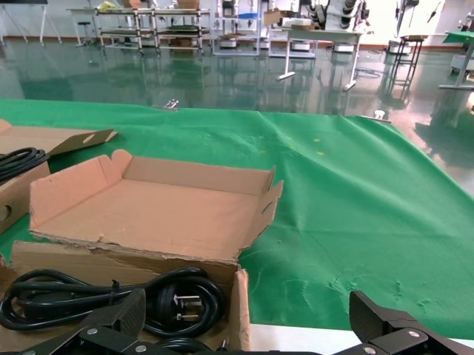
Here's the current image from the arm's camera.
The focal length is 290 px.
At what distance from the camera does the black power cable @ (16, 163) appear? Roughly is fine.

0.38 m

